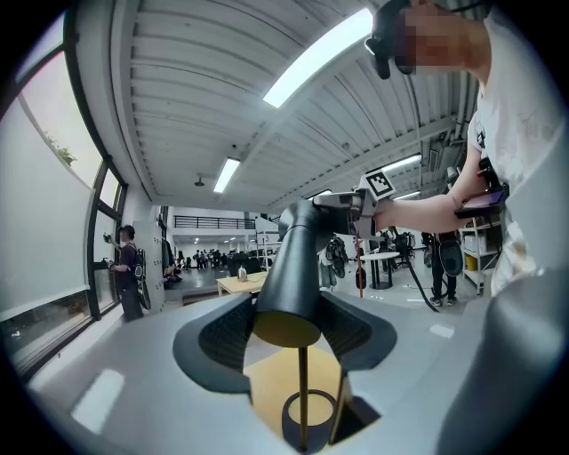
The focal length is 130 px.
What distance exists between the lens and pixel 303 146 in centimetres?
215.9

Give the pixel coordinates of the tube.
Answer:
(299, 259)

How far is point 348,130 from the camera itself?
1.783 m

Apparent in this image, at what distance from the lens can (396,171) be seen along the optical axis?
9.977 ft

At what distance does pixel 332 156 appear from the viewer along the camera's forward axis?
8.188 feet

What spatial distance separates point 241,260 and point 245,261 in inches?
4.86

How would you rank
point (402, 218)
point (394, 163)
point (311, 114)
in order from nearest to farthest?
point (402, 218) → point (311, 114) → point (394, 163)

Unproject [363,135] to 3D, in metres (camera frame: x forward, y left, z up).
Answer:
(1.885, -1.394, 1.618)

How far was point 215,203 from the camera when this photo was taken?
12.812 ft

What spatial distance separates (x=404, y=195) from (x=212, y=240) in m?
8.761

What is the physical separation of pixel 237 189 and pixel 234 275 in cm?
227.2

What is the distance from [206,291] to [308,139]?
14.133ft

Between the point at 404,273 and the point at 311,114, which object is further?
the point at 404,273

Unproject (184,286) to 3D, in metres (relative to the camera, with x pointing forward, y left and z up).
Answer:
(3.234, 2.920, -1.749)

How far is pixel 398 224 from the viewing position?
0.260 metres

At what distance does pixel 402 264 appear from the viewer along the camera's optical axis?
4100mm

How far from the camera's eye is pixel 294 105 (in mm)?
1203

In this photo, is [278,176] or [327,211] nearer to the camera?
[327,211]
